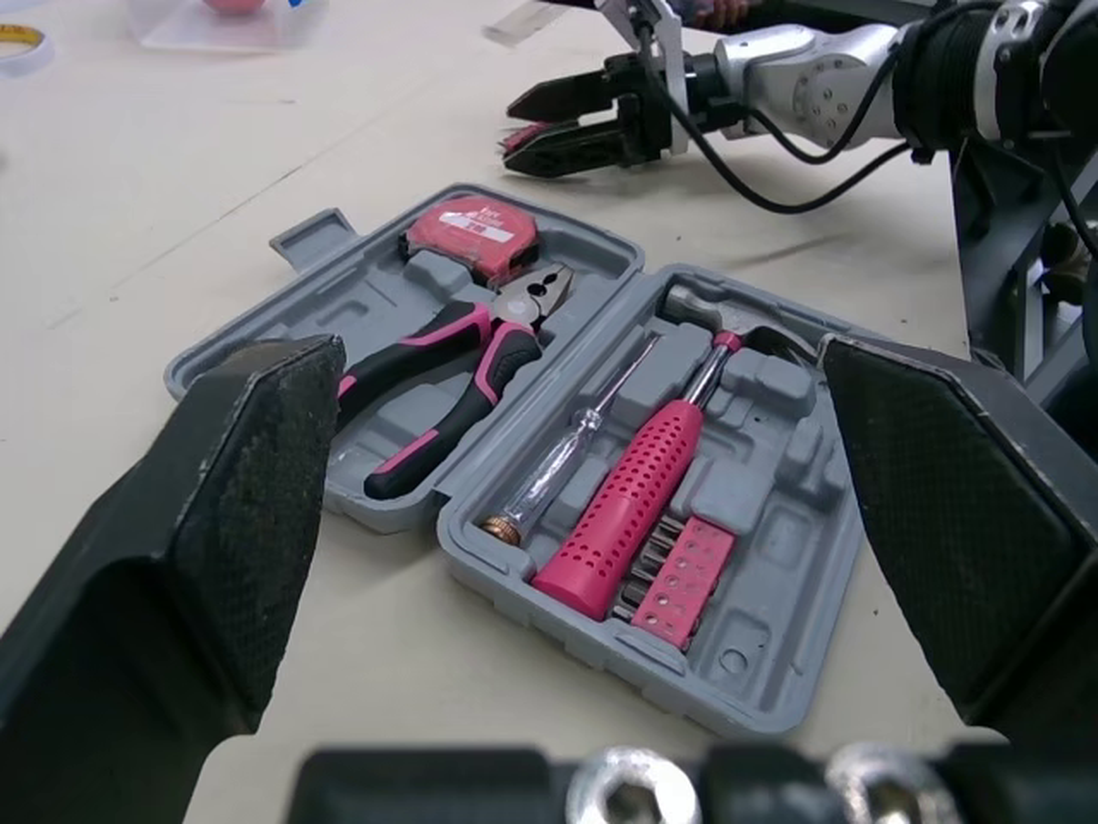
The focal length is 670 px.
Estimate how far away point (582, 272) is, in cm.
34.6
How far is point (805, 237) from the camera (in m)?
0.41
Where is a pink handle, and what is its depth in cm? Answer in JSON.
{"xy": [580, 575], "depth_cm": 19.6}
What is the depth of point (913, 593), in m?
0.08
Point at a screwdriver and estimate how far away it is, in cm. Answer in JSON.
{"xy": [542, 484], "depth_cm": 22.9}
